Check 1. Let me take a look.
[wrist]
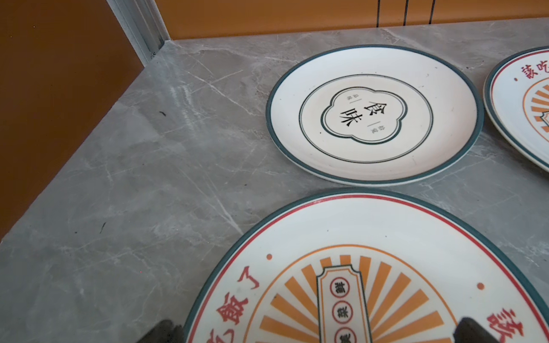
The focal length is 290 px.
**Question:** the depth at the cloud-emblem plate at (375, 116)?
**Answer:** 24.6 cm.

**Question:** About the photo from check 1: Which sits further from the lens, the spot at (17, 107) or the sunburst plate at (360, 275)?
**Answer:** The spot at (17, 107).

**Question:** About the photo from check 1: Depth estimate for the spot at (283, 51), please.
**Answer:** 36.0 cm.

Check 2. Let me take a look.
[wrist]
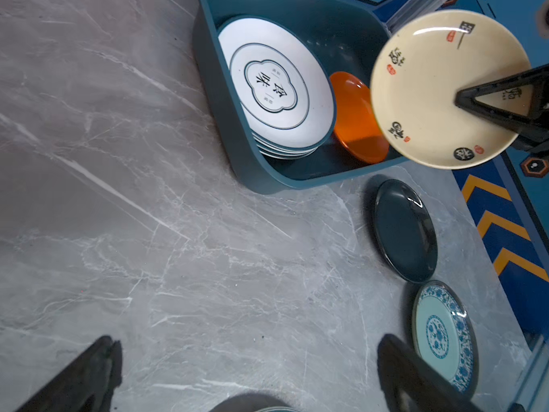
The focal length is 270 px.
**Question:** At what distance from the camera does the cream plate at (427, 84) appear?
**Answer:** 30.6 cm.

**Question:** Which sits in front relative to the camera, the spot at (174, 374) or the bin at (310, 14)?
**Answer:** The spot at (174, 374).

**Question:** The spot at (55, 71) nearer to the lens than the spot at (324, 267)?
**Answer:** Yes.

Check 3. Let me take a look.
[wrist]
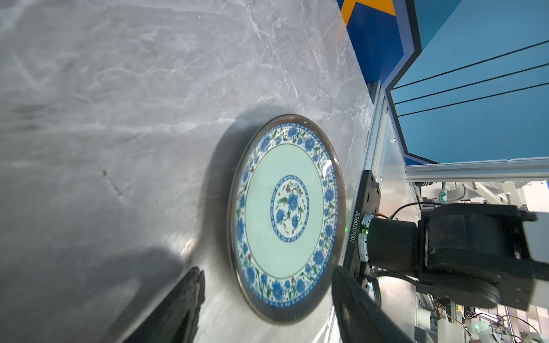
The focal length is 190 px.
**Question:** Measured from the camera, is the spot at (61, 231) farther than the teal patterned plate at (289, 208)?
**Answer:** No.

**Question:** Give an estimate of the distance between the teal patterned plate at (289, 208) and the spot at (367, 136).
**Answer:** 24.6 cm.

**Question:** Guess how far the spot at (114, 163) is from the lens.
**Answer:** 8.7 cm.

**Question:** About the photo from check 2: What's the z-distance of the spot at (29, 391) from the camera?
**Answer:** 17.2 cm.

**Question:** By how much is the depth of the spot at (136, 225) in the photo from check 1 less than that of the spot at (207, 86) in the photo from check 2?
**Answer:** 6.6 cm.

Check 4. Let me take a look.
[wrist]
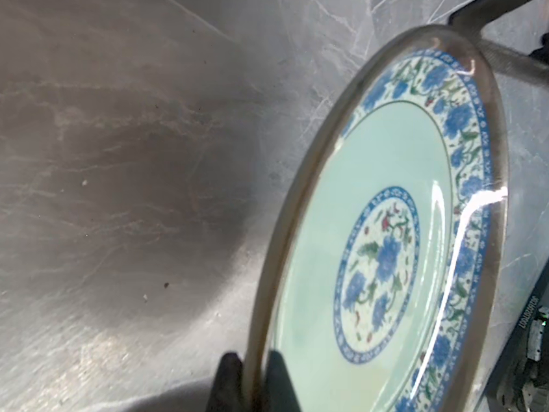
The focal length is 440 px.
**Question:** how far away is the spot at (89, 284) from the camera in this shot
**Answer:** 16.9 cm.

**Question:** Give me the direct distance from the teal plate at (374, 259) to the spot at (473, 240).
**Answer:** 6.5 cm.

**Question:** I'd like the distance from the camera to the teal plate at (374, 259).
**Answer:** 15.6 cm.

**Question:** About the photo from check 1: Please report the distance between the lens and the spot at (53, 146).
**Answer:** 31.1 cm.

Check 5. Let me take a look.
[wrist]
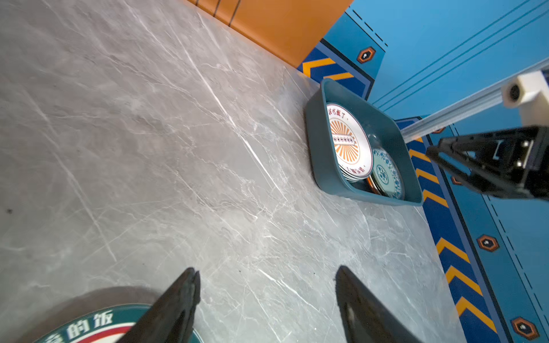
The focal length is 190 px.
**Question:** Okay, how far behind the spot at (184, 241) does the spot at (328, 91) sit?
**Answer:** 21.7 cm.

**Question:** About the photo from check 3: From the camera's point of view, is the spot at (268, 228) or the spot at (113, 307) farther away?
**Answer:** The spot at (268, 228).

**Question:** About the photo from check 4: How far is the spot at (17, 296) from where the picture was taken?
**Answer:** 15.3 cm.

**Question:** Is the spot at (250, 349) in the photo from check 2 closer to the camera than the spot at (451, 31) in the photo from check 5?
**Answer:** Yes.

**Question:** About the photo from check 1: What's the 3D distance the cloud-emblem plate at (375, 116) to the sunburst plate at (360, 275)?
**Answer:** 13.8 cm.

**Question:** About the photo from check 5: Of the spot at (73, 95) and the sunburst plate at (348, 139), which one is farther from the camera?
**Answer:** The sunburst plate at (348, 139).

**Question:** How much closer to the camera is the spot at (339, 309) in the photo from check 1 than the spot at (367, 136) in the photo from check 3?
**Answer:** 18.0 cm.

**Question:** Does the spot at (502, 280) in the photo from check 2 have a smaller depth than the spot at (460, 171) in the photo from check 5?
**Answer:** No.

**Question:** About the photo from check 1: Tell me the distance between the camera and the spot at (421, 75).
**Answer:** 26.4 cm.

